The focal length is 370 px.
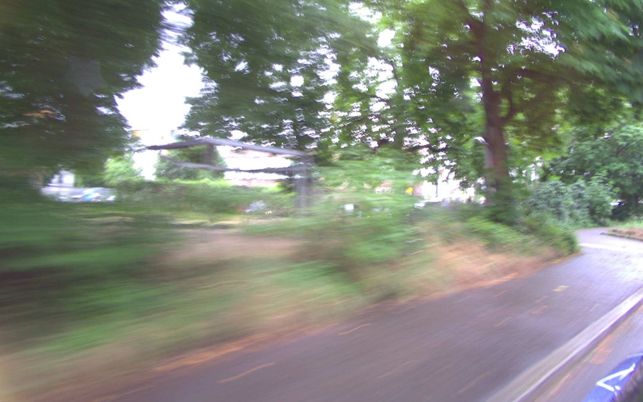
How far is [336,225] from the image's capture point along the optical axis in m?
5.47

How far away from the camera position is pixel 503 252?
8.65m

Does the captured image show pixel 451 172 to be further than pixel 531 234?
Yes

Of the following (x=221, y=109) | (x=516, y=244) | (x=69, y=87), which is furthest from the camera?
(x=516, y=244)

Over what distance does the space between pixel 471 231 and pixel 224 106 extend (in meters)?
6.55

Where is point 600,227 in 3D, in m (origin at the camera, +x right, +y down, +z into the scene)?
(15.03, 1.37, 20.12)

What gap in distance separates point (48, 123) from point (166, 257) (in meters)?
2.09

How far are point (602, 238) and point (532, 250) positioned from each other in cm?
966

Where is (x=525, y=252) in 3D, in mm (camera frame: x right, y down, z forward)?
(4746, 1147, 8658)

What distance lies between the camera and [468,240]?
8205 mm

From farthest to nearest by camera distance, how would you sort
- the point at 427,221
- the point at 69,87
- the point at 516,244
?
1. the point at 516,244
2. the point at 427,221
3. the point at 69,87

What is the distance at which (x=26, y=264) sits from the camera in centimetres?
284

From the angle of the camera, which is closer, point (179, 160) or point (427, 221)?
point (427, 221)

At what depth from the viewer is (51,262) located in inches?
119

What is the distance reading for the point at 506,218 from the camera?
35.5 ft

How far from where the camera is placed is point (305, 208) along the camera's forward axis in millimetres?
5193

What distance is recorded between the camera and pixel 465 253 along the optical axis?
7.82m

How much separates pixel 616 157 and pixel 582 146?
190cm

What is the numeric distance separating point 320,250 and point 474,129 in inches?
717

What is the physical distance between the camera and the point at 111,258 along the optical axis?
13.0 ft

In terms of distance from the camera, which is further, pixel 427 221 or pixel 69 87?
pixel 427 221

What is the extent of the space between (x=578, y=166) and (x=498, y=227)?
19.6 metres

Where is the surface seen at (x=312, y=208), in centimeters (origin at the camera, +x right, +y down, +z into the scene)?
(-15, 12, 595)
